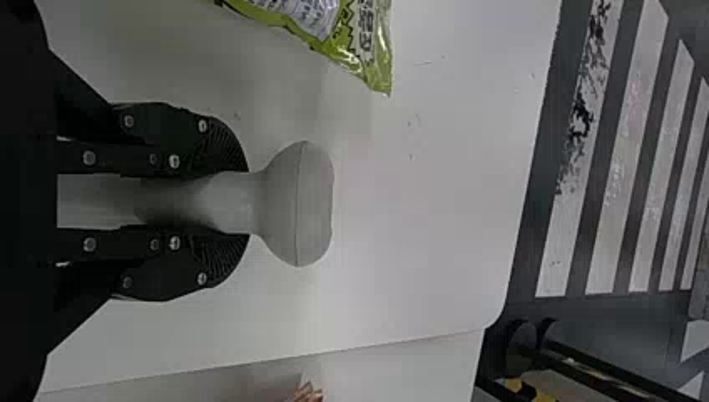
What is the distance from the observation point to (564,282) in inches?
92.37

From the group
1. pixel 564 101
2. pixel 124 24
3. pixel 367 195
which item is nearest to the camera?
pixel 124 24

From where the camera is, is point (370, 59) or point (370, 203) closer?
point (370, 59)

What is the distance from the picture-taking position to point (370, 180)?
315mm

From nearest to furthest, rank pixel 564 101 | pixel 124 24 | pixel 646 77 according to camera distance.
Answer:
pixel 124 24, pixel 564 101, pixel 646 77

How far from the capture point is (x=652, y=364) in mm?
3976

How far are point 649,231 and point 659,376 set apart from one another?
215.3cm

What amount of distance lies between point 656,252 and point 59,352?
14.888 feet

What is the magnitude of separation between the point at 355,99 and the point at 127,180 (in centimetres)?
17.2

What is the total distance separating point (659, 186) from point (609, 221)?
1158 millimetres

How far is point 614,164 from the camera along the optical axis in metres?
2.60

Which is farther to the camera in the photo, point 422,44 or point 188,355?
point 422,44

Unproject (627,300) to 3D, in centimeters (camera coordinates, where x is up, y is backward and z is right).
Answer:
(-89.7, -319.0, 237.3)

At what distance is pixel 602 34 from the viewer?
7.298ft

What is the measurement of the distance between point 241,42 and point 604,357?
3.75 meters

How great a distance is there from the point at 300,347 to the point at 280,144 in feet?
0.54

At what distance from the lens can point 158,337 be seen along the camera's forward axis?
228 mm

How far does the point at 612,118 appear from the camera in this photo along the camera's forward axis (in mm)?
2482

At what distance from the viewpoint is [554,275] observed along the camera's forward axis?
7.366 ft

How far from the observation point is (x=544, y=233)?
6.878 feet

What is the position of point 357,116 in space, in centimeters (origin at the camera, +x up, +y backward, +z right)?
(6.8, -29.9, -0.3)

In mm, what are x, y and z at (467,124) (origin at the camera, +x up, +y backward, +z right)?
(79, -384, 113)

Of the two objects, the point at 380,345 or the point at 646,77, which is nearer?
the point at 380,345
